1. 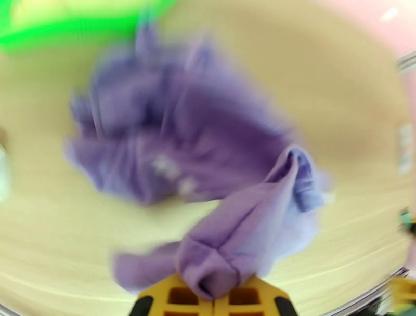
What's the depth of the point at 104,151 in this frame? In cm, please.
23.8 centimetres

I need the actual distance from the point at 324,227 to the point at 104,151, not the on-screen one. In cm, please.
34.5 centimetres

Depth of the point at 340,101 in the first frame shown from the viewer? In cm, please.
34.4 centimetres

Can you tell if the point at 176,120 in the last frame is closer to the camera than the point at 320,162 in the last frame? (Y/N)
Y

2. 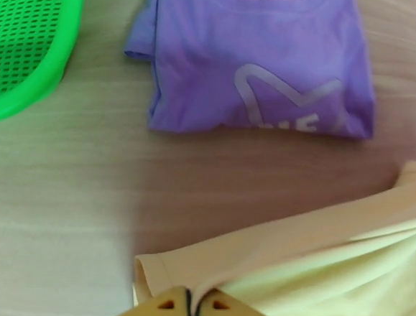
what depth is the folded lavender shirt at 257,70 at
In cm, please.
25.0 centimetres

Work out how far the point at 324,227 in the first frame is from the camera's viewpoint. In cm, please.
31.2 centimetres

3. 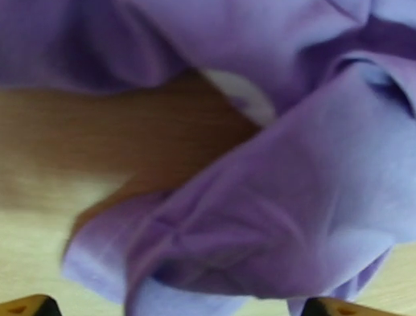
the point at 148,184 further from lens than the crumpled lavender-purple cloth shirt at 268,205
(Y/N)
Y

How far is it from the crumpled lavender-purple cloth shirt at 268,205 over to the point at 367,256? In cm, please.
4.2 centimetres

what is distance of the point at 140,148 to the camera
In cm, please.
11.9 centimetres

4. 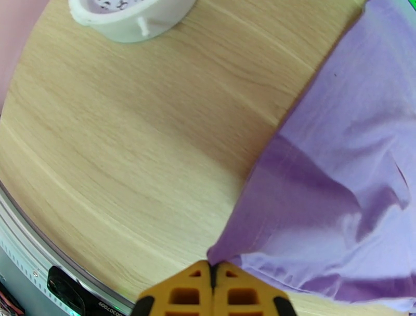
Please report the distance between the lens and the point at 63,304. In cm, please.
20.7 centimetres

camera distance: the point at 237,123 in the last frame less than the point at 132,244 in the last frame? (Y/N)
Y

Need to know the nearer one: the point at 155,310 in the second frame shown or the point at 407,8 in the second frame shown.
the point at 155,310 in the second frame shown

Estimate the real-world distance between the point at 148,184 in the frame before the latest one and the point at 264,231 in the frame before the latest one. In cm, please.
5.8 centimetres

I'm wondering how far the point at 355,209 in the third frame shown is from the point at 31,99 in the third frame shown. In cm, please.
10.7 centimetres

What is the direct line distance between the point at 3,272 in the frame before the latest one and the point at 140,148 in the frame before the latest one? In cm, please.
8.4 centimetres

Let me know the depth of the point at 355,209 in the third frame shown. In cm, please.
8.1 centimetres

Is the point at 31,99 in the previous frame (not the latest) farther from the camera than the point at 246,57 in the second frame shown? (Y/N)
N

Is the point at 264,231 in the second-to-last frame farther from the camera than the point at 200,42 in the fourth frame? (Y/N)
N

